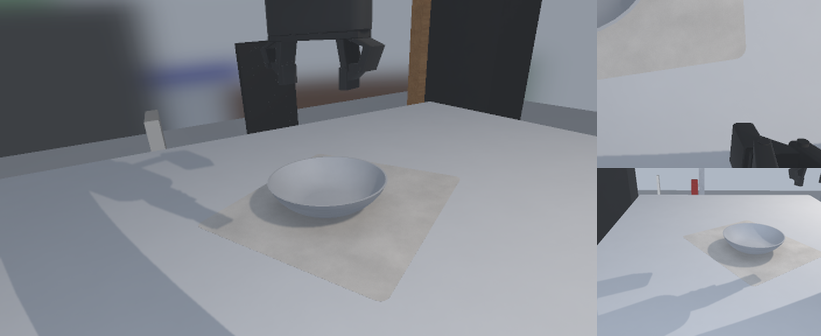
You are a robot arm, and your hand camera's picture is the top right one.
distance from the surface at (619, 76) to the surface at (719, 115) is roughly 0.120 meters
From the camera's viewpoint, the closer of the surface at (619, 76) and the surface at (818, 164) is the surface at (818, 164).
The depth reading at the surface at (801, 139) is 0.135 meters.
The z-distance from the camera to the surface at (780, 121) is 0.389 meters.
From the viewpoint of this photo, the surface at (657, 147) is 0.379 meters away.
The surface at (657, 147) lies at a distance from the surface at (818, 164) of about 0.276 meters.
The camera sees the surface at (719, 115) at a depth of 0.375 meters.
